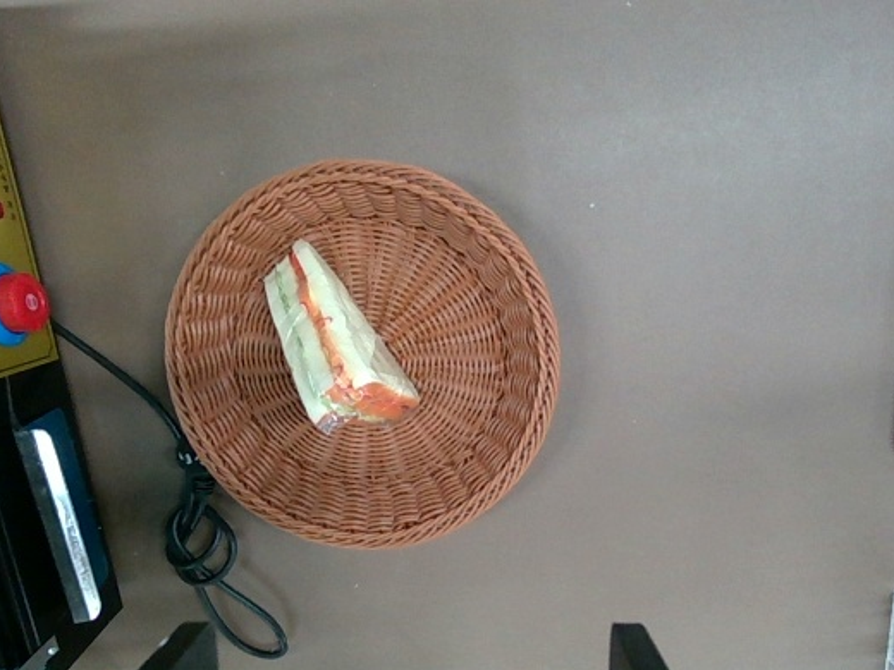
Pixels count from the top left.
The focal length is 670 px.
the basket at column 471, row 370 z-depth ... 0.538 m
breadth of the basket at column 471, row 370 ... 0.290 m
